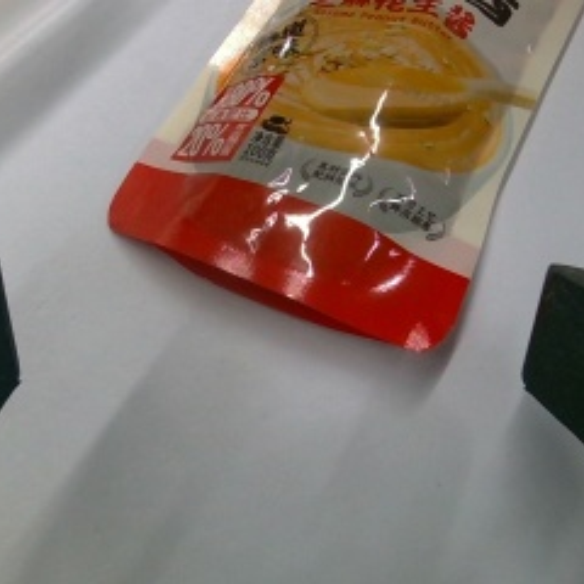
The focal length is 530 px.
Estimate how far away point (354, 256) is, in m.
0.114
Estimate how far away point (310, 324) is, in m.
0.125
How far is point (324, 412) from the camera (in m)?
0.115
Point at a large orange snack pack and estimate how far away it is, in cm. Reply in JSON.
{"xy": [315, 181], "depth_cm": 11.9}
